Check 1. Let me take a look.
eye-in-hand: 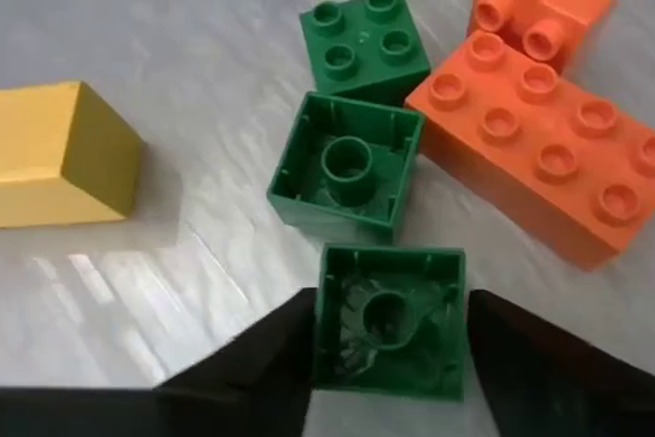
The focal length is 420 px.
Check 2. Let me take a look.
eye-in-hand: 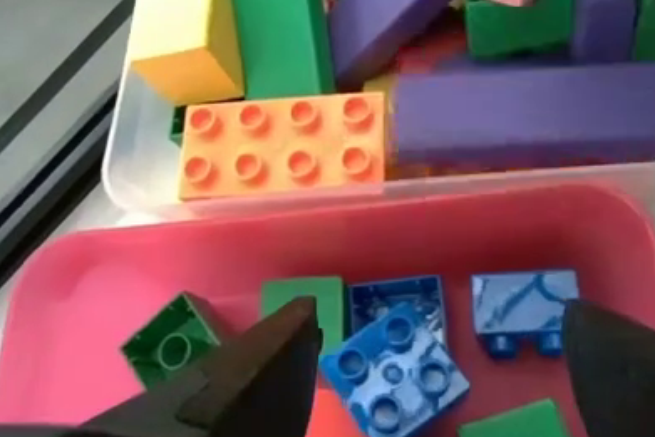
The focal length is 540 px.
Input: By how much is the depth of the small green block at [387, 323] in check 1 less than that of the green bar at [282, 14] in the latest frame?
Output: 0.092 metres
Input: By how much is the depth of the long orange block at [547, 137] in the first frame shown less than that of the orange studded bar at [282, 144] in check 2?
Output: 0.065 metres
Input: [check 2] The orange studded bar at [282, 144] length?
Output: 0.064 metres
